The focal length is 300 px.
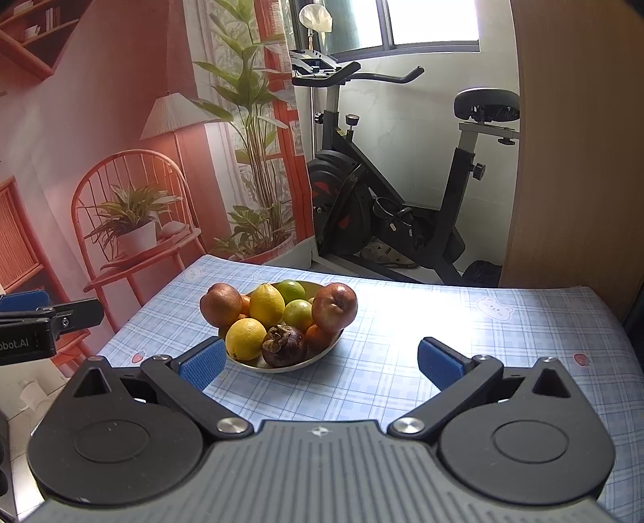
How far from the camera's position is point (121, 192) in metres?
0.751

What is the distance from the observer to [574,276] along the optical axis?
417 mm

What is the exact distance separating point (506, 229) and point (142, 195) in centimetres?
135.4

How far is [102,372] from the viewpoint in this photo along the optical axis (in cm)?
6.7

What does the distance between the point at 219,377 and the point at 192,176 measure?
74.3cm

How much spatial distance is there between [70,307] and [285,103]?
109.6 centimetres

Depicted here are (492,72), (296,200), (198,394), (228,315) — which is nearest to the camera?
(198,394)

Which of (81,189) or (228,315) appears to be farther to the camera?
(81,189)

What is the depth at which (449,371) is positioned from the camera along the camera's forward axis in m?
0.098

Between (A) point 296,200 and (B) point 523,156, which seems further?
(A) point 296,200

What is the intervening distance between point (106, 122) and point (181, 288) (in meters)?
0.571

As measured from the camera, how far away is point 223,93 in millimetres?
867

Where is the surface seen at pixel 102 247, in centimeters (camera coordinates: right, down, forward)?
(-68.0, -4.9, 75.7)

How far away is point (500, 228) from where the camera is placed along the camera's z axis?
1.090 metres

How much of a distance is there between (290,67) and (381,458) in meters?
1.220

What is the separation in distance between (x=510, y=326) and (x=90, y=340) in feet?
3.803

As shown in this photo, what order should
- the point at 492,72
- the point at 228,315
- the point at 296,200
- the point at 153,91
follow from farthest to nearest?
the point at 296,200 → the point at 492,72 → the point at 153,91 → the point at 228,315

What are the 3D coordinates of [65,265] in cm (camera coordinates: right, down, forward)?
(-78.7, 0.7, 67.8)

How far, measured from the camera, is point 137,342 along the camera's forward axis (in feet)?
1.510

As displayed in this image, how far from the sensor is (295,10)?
1.261 metres

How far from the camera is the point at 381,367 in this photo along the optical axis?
37.0 cm

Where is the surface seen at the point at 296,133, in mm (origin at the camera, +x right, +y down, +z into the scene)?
(-93, -514, 1108)

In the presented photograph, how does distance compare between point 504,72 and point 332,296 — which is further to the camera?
point 504,72
